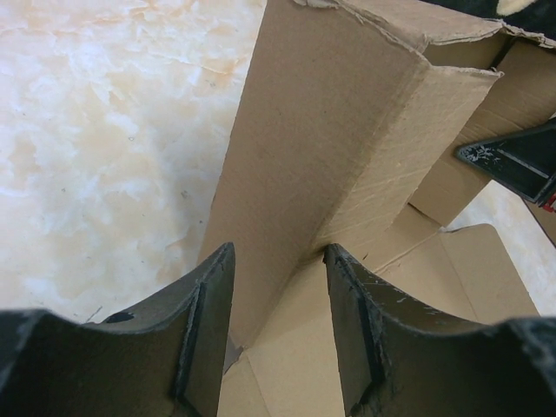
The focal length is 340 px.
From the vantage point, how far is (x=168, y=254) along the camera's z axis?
0.244 meters

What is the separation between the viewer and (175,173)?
27.2cm

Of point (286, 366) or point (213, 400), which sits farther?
point (286, 366)

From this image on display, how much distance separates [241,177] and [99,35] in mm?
232

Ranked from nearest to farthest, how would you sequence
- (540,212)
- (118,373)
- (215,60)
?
1. (118,373)
2. (215,60)
3. (540,212)

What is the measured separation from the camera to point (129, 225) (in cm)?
24.1

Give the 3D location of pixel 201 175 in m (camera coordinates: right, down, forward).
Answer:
(-0.067, -0.028, 0.282)

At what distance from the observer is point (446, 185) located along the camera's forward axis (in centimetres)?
33.5

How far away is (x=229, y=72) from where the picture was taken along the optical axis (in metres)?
0.340

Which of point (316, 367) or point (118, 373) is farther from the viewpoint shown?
point (316, 367)

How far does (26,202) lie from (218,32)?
0.248 m

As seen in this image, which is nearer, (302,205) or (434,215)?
(302,205)

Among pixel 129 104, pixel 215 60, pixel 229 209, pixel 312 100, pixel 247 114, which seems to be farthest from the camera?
pixel 215 60

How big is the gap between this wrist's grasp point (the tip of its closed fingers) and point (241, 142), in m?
0.054

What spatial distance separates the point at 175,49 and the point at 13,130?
15.8cm

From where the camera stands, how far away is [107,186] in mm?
245

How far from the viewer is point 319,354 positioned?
26.4 centimetres

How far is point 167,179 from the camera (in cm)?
26.7

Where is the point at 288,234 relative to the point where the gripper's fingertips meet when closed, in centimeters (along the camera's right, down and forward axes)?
(0.2, -0.8, 0.0)

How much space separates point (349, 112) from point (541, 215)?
519mm

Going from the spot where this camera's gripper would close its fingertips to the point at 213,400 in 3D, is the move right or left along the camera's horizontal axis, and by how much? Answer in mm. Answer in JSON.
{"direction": "left", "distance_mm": 22}

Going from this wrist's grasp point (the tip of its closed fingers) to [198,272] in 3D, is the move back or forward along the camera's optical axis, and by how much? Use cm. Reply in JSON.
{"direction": "back", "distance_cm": 4.2}

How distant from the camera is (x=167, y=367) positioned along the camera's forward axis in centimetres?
6.3

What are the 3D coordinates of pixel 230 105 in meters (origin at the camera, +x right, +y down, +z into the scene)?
(-0.049, -0.099, 0.324)

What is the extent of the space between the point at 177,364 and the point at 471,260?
355 mm

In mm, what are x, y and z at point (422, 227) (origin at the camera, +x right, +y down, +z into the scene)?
(148, 19, 356)

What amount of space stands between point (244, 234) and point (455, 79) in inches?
4.45
